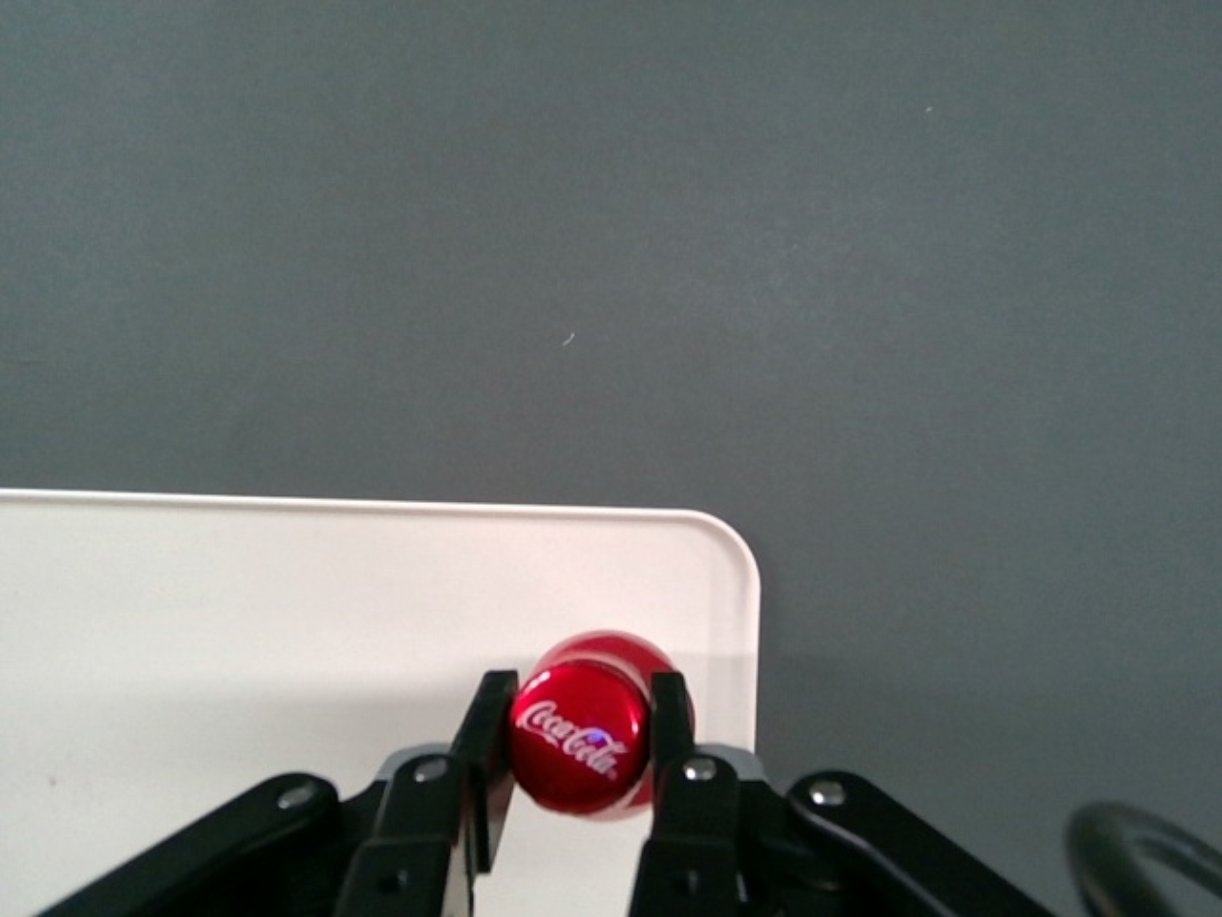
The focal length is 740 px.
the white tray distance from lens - 31.9cm
